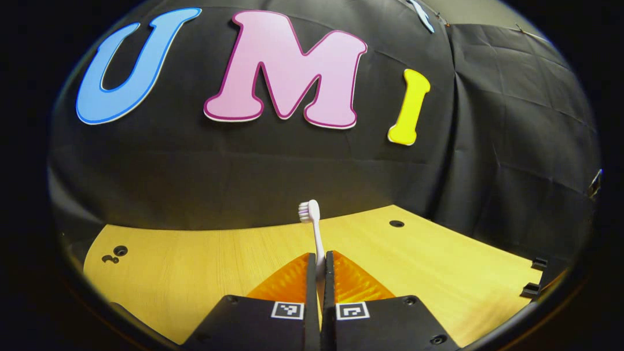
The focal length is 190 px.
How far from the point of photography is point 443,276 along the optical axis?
265 mm

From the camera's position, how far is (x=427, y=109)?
1.810 ft

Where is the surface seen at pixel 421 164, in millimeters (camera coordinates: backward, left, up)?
(-633, -427, 48)

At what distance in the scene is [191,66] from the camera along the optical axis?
0.231m

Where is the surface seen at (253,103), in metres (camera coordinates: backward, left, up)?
(-0.316, 0.112, 0.155)

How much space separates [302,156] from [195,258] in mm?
349

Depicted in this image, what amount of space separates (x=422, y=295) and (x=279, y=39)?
639 mm

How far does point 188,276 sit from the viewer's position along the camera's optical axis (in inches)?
9.37

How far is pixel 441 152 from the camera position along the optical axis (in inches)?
26.77

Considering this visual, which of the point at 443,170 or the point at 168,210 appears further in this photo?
the point at 443,170

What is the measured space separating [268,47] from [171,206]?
1.425 feet

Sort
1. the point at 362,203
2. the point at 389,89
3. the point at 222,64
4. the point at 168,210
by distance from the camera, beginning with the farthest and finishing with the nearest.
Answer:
the point at 362,203 → the point at 389,89 → the point at 168,210 → the point at 222,64

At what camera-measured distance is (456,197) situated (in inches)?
26.09

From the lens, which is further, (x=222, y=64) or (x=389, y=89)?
(x=389, y=89)

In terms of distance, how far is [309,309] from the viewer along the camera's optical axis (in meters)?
0.066

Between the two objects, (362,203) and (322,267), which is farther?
(362,203)

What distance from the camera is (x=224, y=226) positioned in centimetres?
39.8

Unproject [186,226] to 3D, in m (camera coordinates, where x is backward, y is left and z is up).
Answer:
(-0.354, 0.301, -0.140)

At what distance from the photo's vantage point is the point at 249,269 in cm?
30.3

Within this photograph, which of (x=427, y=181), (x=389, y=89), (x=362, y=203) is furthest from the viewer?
(x=427, y=181)

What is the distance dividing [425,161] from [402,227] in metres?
0.335

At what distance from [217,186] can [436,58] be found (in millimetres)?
946

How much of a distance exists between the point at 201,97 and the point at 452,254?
69.8 centimetres
